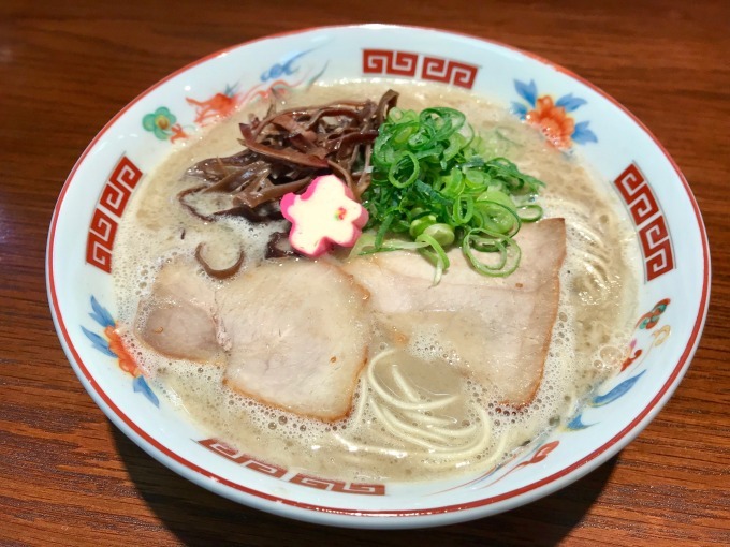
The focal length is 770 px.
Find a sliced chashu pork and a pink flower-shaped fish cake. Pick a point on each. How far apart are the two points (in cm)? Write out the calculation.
Sliced chashu pork: at (267, 330), depth ≈ 24.7 cm
Pink flower-shaped fish cake: at (323, 217), depth ≈ 25.7 cm
Offset across the image ≈ 4.1 cm
Depth offset = 25.7 − 24.7 = 1.0 cm
Distance = √(offset across the image² + depth offset²) = √(4.1² + 1.0²) = 4.2 cm
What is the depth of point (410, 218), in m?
0.266
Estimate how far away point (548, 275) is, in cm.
25.9
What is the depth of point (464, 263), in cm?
26.2
